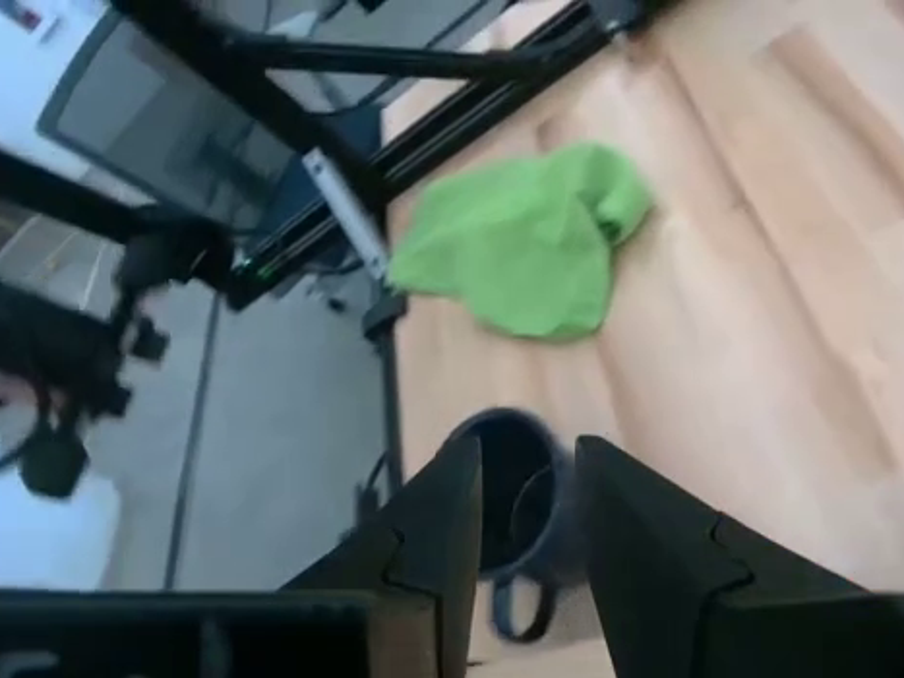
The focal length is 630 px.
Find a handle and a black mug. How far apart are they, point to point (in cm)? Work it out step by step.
Handle: pixel (523, 636), depth ~ 39.8 cm
Black mug: pixel (527, 462), depth ~ 41.4 cm
Difference in the image plane ~ 10.9 cm
Depth difference = 41.4 - 39.8 = 1.6 cm
Total distance = sqrt(difference in the image plane**2 + depth difference**2) = sqrt(10.9**2 + 1.6**2) = 11.0 cm
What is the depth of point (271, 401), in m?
2.310
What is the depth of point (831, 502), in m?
0.329
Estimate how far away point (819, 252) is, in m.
0.394
